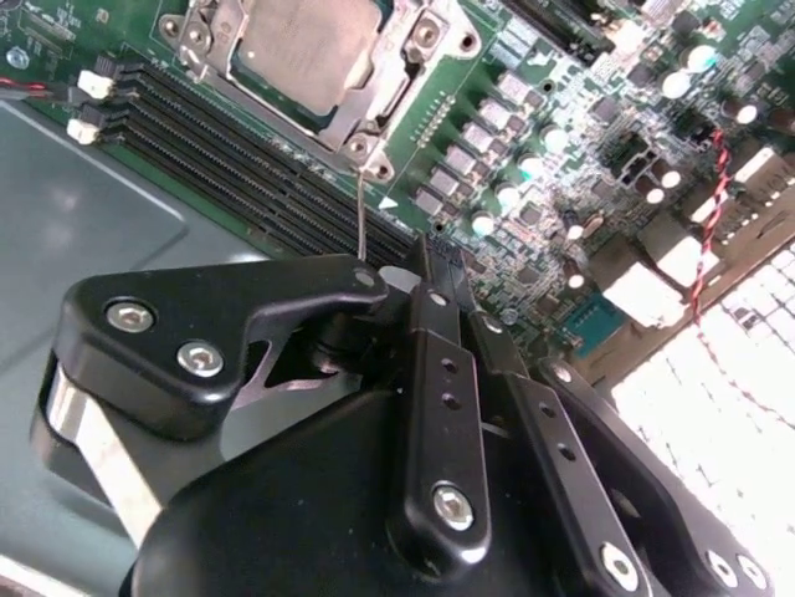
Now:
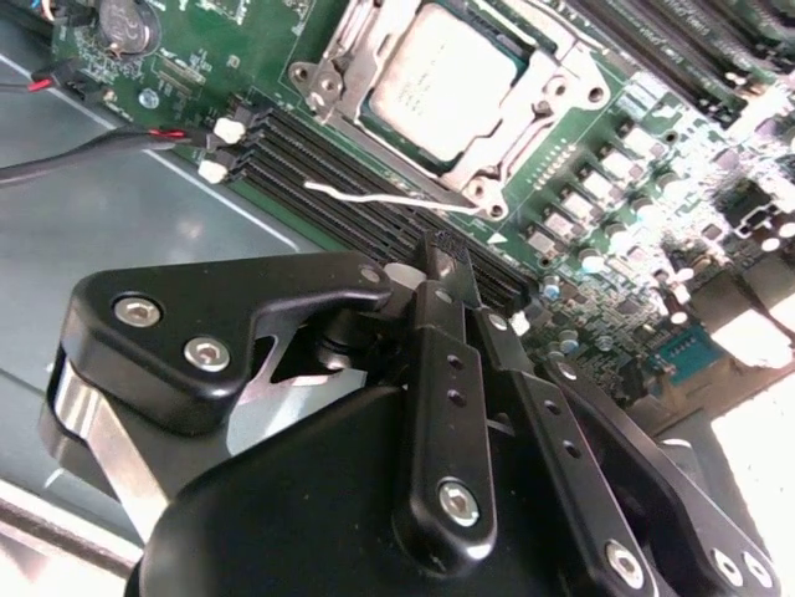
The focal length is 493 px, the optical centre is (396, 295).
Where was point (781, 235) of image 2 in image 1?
[664, 185]
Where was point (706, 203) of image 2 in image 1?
[591, 157]
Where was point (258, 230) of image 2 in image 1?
[141, 199]
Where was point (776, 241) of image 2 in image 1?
[660, 192]
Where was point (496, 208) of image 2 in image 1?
[382, 169]
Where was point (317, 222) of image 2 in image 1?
[203, 190]
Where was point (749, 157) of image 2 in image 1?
[627, 106]
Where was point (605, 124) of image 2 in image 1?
[481, 74]
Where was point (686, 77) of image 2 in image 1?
[554, 21]
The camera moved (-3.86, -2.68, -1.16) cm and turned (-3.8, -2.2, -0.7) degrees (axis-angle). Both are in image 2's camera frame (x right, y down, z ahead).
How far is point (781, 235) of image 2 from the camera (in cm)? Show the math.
Match in image 1: (664, 185)
Lens distortion: small
With the camera's turn undone = (664, 185) rotated by (3.8, 2.2, 0.7) degrees = (696, 151)
Shift in x = 696 - 781 = -85 px
Pixels from centre = 696 - 396 = 300 px
Depth = (focal length * move right - pixels from centre * move ahead) / shift = (493 * (-3.86) - 300 * (-1.16)) / (-85) = (-1902.98 - (-348)) / (-85) = -1554.98 / (-85) = 18.3 cm
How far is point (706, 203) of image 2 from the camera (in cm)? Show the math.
Match in image 1: (591, 157)
Lens distortion: small
With the camera's turn undone = (591, 157) rotated by (3.8, 2.2, 0.7) degrees = (620, 121)
Shift in x = 620 - 706 = -86 px
Pixels from centre = 620 - 396 = 224 px
Depth = (focal length * move right - pixels from centre * move ahead) / shift = (493 * (-3.86) - 224 * (-1.16)) / (-86) = (-1902.98 - (-259.84)) / (-86) = -1643.14 / (-86) = 19.1 cm
